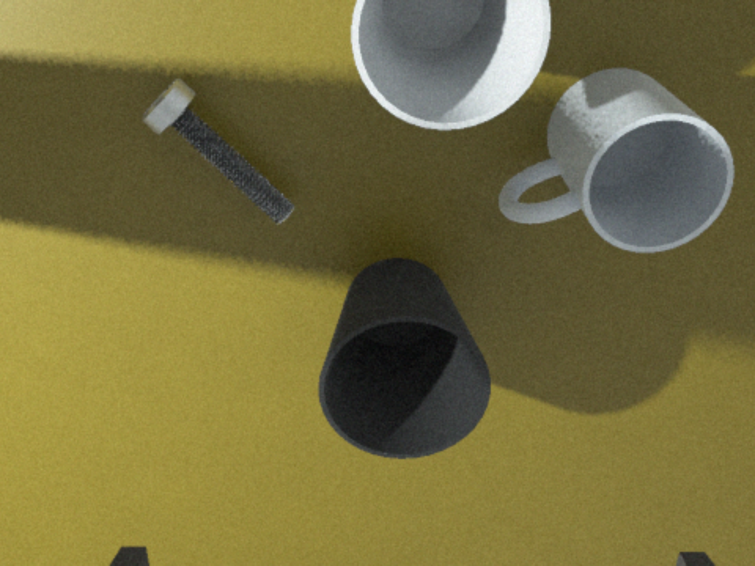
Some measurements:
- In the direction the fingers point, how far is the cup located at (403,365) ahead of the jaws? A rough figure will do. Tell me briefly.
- 33 cm forward.
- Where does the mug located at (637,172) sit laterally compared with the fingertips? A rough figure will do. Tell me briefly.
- Probably 15 cm right.
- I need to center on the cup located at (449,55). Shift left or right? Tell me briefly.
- Easy: right.
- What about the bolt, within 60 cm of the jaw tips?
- yep
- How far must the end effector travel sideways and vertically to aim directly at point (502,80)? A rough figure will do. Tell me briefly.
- Approximately 6 cm right and 0 cm up.
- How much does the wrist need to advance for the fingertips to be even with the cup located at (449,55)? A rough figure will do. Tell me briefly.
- Approximately 34 cm.
